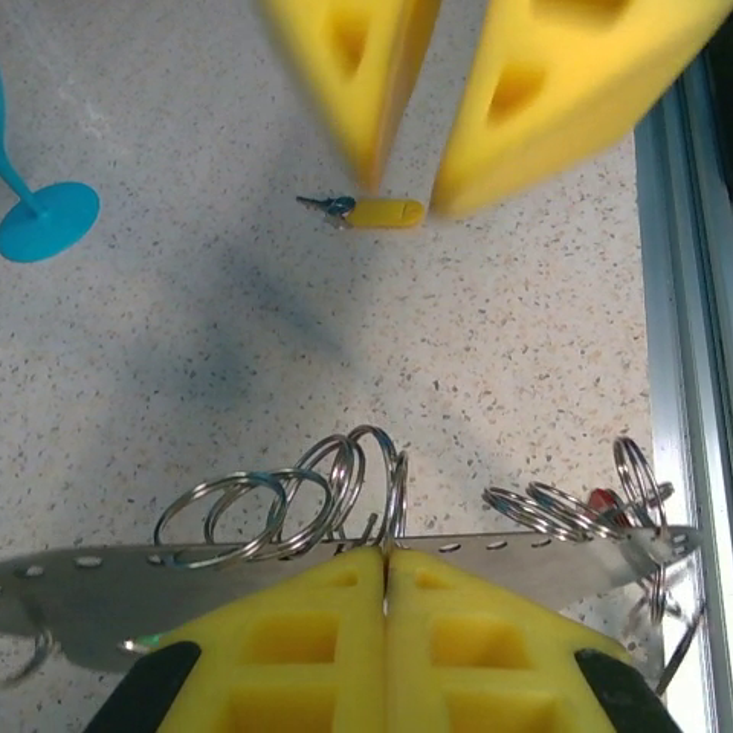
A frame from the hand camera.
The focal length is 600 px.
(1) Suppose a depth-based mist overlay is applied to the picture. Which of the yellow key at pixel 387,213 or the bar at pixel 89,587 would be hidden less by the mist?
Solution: the bar
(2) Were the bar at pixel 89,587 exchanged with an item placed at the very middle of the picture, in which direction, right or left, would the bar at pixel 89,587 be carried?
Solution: right
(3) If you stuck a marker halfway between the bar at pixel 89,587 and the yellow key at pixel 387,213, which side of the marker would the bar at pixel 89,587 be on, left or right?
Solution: left
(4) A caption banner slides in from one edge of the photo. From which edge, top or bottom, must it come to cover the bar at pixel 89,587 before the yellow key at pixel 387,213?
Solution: bottom
